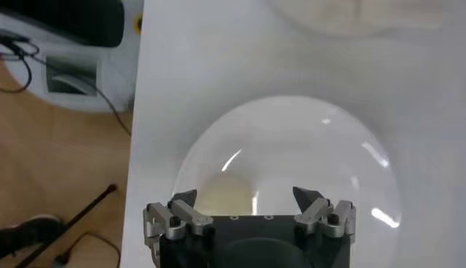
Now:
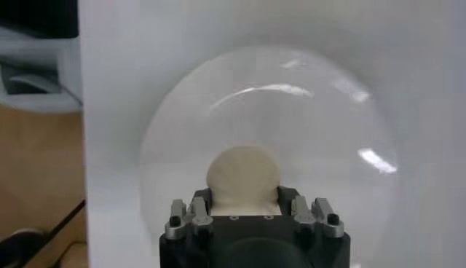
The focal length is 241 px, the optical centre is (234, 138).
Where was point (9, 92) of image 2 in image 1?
[49, 90]
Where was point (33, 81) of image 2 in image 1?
[72, 82]
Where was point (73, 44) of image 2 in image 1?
[113, 53]
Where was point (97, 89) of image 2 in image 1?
[146, 113]
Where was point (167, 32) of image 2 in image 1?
[211, 71]
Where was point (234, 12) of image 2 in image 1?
[271, 59]
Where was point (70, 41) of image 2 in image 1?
[111, 49]
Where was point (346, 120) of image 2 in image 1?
[360, 163]
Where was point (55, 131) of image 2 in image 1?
[83, 127]
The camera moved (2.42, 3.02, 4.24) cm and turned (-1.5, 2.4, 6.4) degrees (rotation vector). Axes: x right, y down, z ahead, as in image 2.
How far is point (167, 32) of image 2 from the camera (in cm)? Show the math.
Match in image 1: (211, 71)
Lens distortion: small
Corrected for the turn = (211, 71) rotated by (1.5, -2.4, -6.4) degrees = (193, 67)
Shift in y = 67 - 32 = 35 px
Pixels from centre = 67 - 138 = -71 px
Depth = (focal length * move down - pixels from centre * move ahead) / shift = (241 * 3.02 - (-71) * 4.24) / 35 = (727.82 - (-301.04)) / 35 = 1028.86 / 35 = 29.4 cm
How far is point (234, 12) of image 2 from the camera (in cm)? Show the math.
Match in image 1: (271, 59)
Lens distortion: small
Corrected for the turn = (271, 59) rotated by (1.5, -2.4, -6.4) degrees = (252, 49)
Shift in y = 49 - 12 = 37 px
Pixels from centre = 49 - 138 = -89 px
Depth = (focal length * move down - pixels from centre * move ahead) / shift = (241 * 3.02 - (-89) * 4.24) / 37 = (727.82 - (-377.36)) / 37 = 1105.18 / 37 = 29.9 cm
